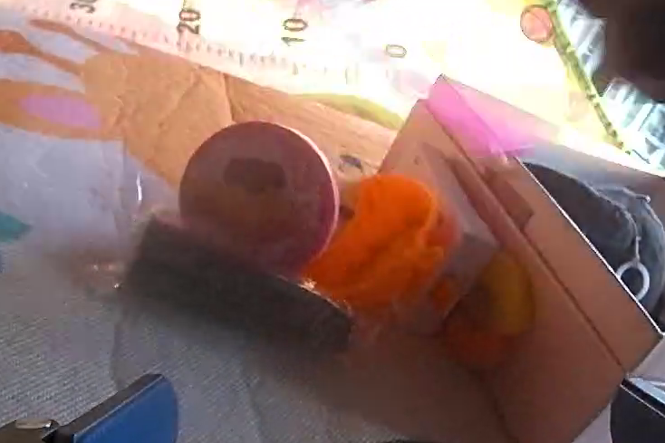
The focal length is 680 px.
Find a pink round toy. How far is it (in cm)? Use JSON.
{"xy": [255, 190], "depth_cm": 22.2}
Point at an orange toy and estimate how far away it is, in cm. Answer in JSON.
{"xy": [387, 252], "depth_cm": 24.2}
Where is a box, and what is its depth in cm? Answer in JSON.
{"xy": [568, 366], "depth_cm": 21.6}
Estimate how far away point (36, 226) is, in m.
0.19
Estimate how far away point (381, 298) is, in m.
0.24
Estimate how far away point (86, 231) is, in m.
0.21
